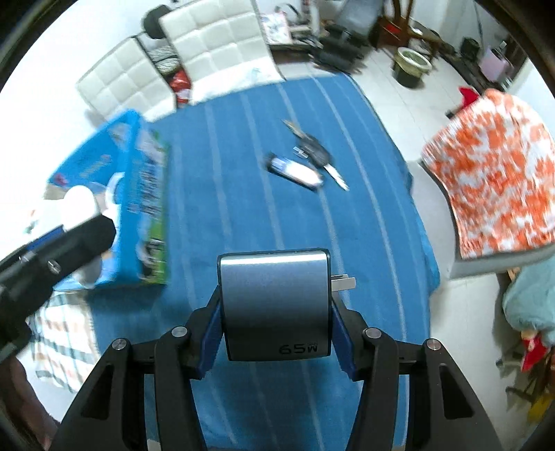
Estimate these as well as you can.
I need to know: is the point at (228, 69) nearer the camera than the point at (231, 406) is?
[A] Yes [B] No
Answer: [B]
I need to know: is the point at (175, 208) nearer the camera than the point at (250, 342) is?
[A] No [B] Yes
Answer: [A]
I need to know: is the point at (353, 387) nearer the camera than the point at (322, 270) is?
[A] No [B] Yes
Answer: [A]
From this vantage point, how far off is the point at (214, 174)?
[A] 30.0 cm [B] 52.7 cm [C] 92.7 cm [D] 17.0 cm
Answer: [A]
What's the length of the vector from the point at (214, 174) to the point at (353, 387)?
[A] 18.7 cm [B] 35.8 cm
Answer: [B]
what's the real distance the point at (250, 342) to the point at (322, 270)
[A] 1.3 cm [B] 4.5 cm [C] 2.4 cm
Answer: [B]
